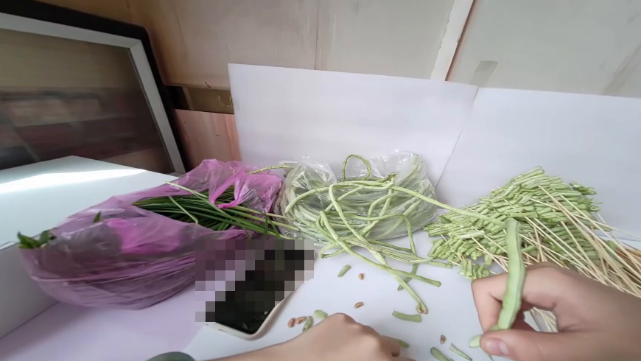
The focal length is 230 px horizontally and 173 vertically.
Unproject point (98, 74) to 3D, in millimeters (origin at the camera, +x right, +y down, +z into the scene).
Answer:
(-432, -279, 495)

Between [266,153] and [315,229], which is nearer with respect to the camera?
[315,229]

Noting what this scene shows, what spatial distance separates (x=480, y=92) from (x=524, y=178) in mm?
228

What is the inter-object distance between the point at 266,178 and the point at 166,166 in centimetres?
44.3

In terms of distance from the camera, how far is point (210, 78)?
0.568 metres

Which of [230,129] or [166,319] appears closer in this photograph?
[166,319]

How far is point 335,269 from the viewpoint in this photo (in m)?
0.359

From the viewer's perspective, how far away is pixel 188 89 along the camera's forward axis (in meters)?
0.643

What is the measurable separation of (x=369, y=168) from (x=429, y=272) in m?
0.304

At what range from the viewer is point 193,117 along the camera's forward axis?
0.632 m

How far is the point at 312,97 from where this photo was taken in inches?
19.46

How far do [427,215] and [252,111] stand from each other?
1.625 feet

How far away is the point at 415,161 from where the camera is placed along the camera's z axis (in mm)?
473

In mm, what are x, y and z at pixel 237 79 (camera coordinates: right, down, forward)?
(-179, -296, 524)

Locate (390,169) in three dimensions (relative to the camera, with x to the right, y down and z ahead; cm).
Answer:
(15.7, -3.4, 49.6)

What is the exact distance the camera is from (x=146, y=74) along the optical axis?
0.537m

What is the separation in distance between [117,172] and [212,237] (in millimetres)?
236

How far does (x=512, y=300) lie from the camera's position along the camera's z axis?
0.125 metres

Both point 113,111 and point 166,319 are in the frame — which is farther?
point 113,111

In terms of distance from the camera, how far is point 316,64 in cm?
47.6

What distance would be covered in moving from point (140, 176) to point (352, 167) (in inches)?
15.78
